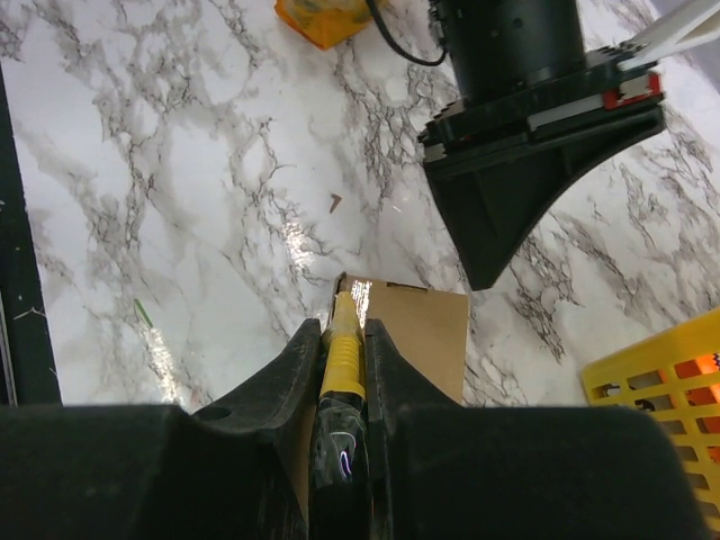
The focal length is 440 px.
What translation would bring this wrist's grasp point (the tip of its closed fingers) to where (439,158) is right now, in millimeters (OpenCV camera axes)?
(41, -72, 52)

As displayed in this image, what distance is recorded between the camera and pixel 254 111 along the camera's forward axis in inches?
16.56

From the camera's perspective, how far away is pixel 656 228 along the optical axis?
42.4 cm

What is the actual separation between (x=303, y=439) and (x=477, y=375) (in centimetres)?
29.6

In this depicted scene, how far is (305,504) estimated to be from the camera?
0.288 feet

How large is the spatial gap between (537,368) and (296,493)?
1.084ft

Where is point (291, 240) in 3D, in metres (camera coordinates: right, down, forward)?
(-0.061, -0.028, 0.382)

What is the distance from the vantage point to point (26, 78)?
16.11 inches

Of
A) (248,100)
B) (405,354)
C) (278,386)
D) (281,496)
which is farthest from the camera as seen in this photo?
(248,100)

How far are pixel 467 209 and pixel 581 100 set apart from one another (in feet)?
0.234

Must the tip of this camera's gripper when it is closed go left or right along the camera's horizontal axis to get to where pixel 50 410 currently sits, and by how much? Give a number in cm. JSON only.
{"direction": "left", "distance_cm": 2.0}

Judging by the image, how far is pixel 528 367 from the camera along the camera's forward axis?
1.203ft

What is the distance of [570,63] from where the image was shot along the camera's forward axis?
7.07 inches

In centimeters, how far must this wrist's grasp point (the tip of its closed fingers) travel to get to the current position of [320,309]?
21.8

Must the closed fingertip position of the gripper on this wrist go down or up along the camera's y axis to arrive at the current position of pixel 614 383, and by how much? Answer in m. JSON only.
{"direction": "down", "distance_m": 0.060}

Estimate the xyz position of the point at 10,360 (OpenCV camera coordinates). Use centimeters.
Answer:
(-26.6, 6.7, 32.9)

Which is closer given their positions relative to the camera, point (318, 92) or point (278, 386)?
point (278, 386)

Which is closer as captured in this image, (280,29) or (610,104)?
(610,104)

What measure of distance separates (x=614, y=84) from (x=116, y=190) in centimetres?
37.8

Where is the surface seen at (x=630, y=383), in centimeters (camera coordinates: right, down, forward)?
(18.1, 7.5, 29.6)

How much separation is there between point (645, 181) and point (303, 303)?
361 millimetres

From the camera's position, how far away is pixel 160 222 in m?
0.376

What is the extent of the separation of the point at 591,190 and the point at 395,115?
20.6 cm

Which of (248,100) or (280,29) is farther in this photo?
(280,29)

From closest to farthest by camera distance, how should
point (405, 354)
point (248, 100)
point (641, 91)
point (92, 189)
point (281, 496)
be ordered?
point (281, 496)
point (641, 91)
point (405, 354)
point (92, 189)
point (248, 100)

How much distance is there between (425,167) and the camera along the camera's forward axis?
206mm

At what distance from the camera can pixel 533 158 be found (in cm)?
20.2
